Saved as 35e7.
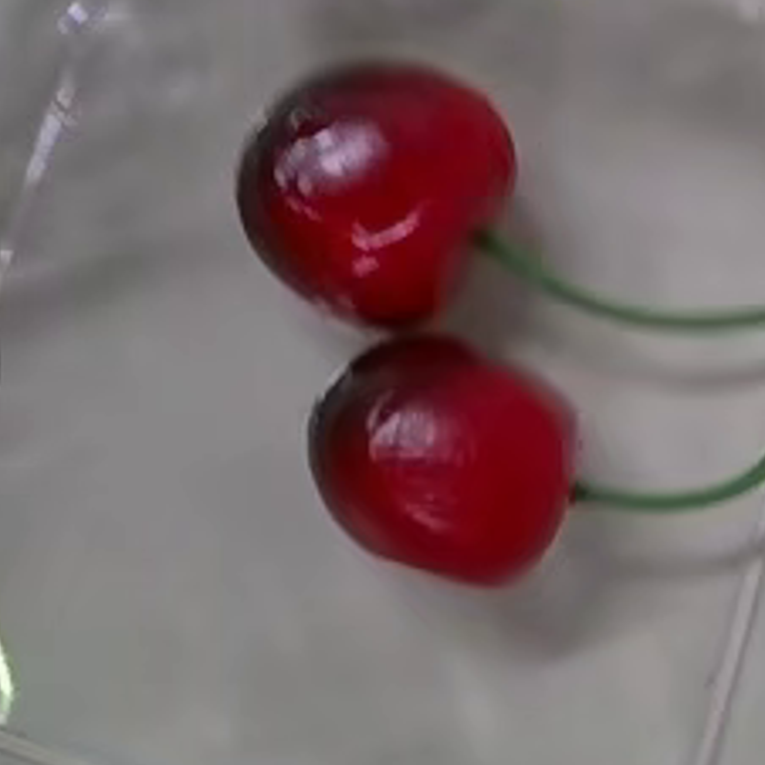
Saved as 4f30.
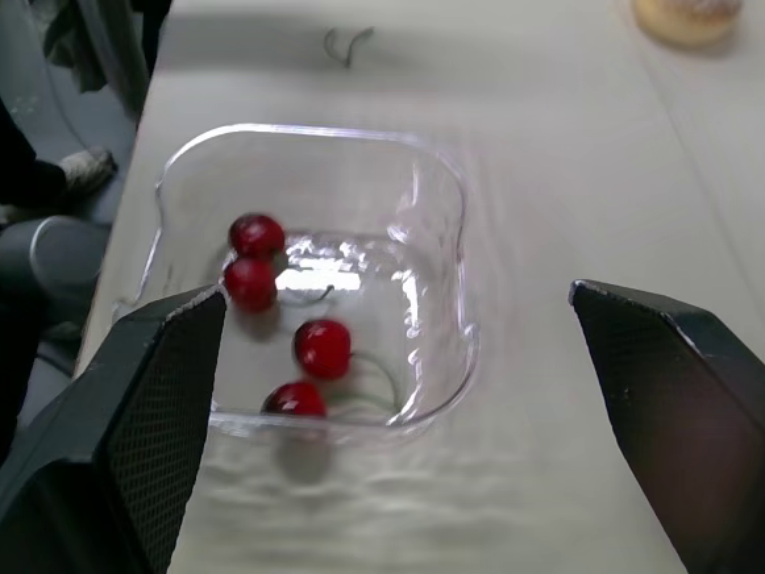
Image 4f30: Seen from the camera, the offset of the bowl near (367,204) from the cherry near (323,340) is 0.024 meters right, 0.075 meters up and 0.074 meters forward.
